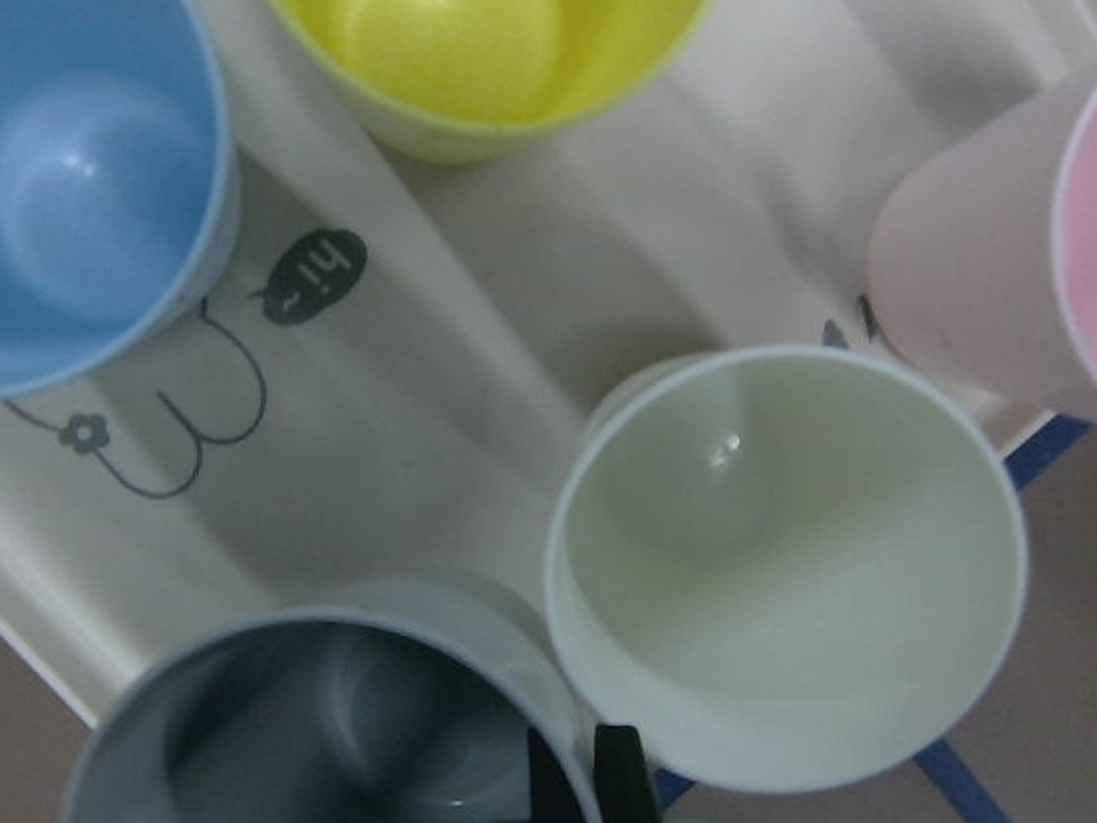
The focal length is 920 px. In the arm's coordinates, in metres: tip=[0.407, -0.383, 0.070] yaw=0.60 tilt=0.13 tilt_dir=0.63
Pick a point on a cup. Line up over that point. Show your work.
Cup: pixel (787, 547)
Spot straight below the gripper: (529, 660)
Error right in the image: about 0.059 m
Error up in the image: about 0.028 m
Image right, in the arm's axes = (cos(yaw), sin(yaw)) = (cos(0.60), sin(0.60)) = (0.825, 0.565)
Image up, in the arm's axes = (-sin(yaw), cos(yaw)) = (-0.565, 0.825)
Move = error right * image right + error up * image up = 0.059 * (0.825, 0.565) + 0.028 * (-0.565, 0.825) = (0.033, 0.056) m
New position = tip + move = (0.407, -0.383) + (0.033, 0.056) = (0.440, -0.327) m
Distance to move = sqrt(0.033^2 + 0.056^2) = 0.065 m
Lined up before moving (within 0.02 m)? 0.065 >= 0.02, so no
